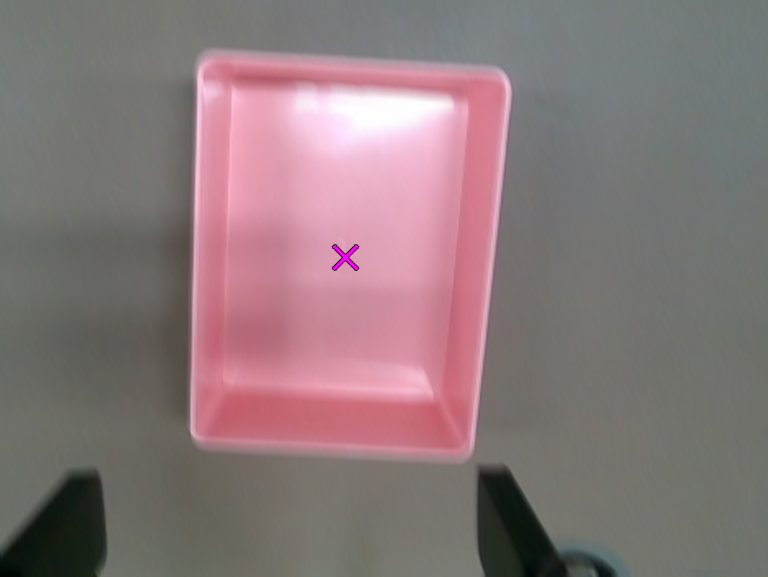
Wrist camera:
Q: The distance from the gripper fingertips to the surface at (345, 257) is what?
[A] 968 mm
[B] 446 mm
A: [B]
